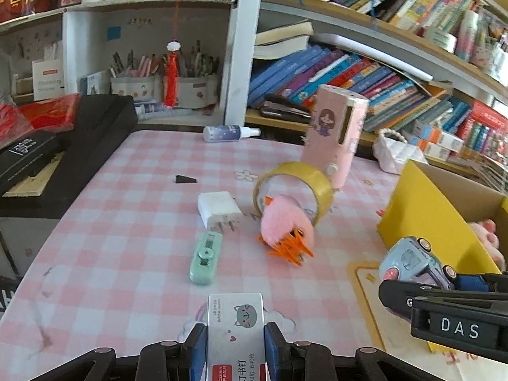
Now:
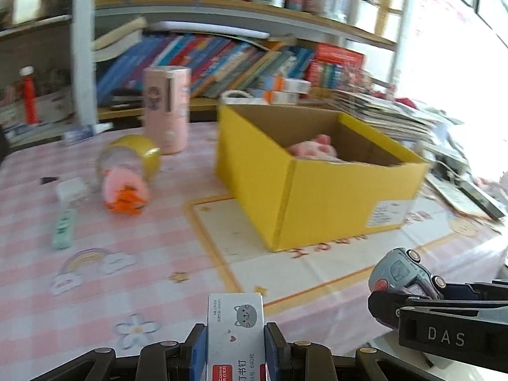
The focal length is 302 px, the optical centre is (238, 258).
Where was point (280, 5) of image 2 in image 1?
[451, 51]
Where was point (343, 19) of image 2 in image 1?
[504, 82]
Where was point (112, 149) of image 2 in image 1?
[280, 175]
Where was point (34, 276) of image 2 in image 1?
[160, 312]
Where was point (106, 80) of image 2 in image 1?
[260, 81]
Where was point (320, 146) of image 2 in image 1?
[487, 234]
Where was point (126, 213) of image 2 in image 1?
[285, 260]
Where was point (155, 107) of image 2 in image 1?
[326, 134]
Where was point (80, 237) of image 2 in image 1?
[225, 275]
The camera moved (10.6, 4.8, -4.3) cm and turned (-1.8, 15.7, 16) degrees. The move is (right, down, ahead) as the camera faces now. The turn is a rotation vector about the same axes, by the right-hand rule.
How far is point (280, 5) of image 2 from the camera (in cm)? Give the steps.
Match in image 1: (451, 51)
Lens distortion: too large to triangulate
Estimated depth: about 57.4 cm
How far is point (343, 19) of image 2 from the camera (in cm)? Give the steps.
Match in image 1: (504, 82)
Lens distortion: too large to triangulate
Estimated depth: about 62.9 cm
